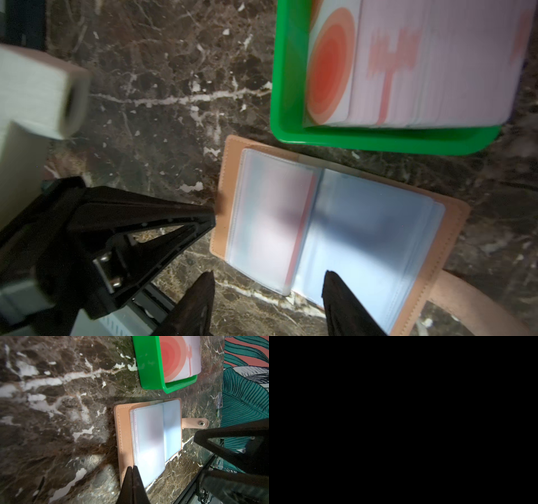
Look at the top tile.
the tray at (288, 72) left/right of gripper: Right
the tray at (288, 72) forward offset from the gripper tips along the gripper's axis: 6.2 cm
